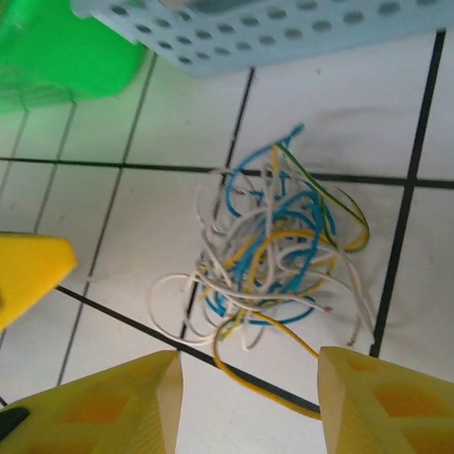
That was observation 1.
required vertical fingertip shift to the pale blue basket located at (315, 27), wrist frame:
Up: 0.080 meters
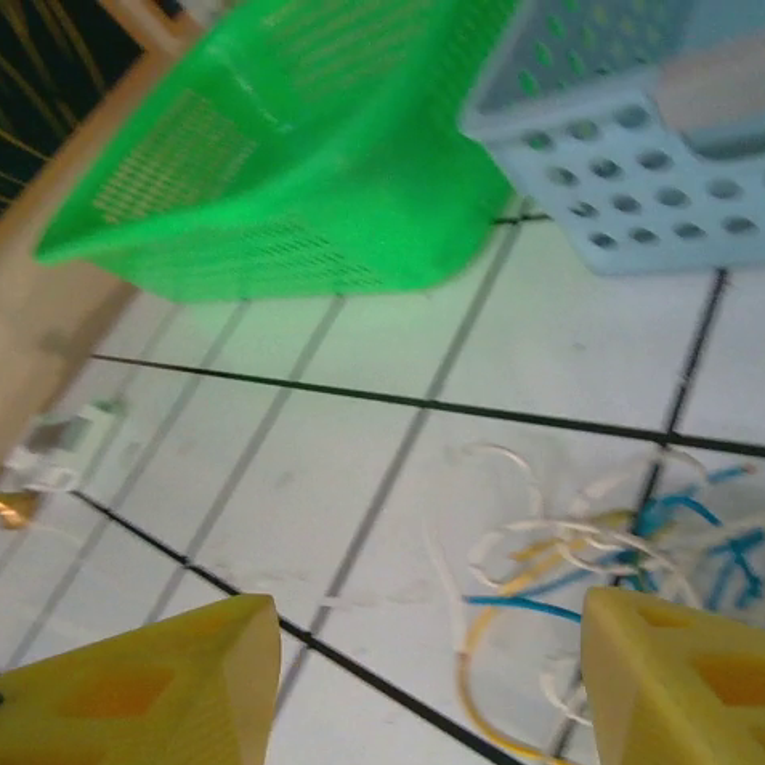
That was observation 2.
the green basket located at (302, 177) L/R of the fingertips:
Left
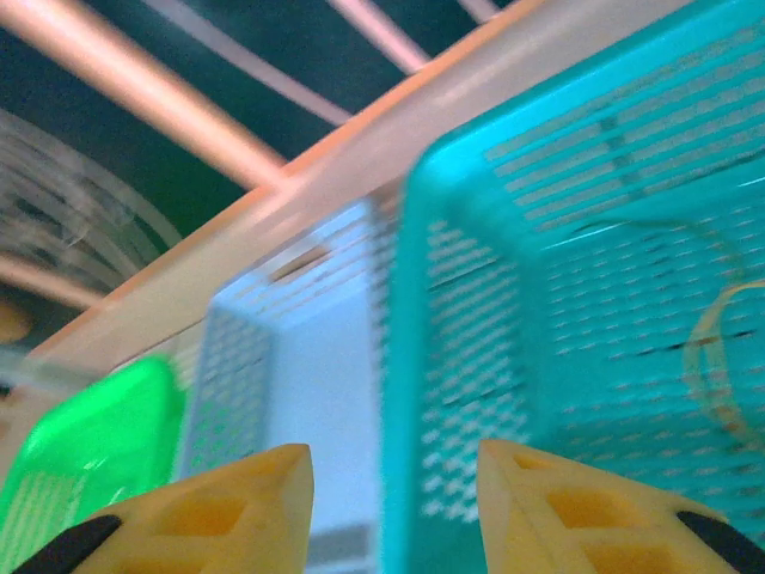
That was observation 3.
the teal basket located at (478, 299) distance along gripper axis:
0.187 meters
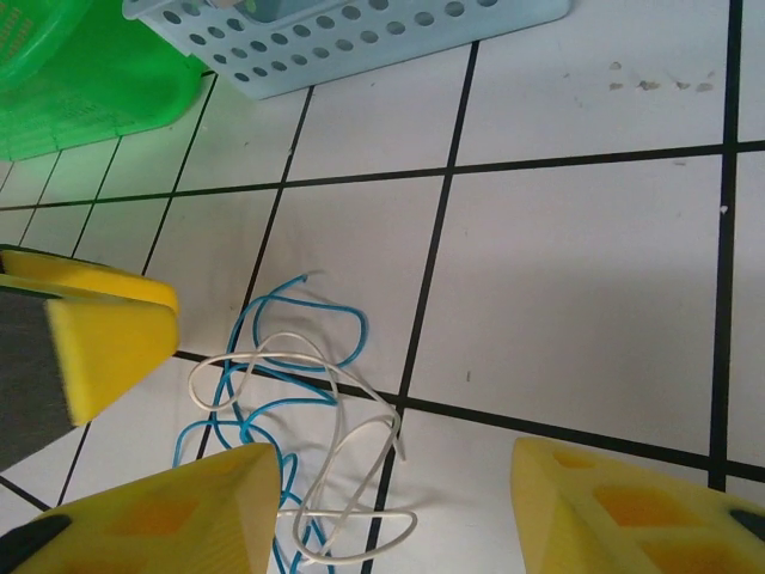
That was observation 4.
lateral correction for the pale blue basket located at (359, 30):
Left: 0.014 meters
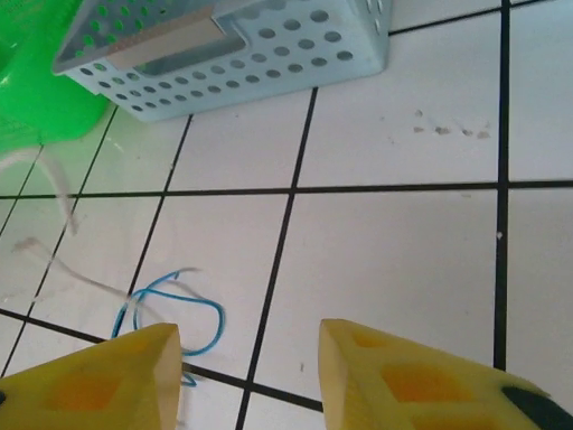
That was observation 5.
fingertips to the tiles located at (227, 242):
0.157 meters
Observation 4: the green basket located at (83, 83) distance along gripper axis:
0.239 meters
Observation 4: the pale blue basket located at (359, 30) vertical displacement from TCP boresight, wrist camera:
Up: 0.084 meters
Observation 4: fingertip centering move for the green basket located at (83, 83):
Left: 0.183 meters, up: 0.059 meters
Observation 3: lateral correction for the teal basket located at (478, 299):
Right
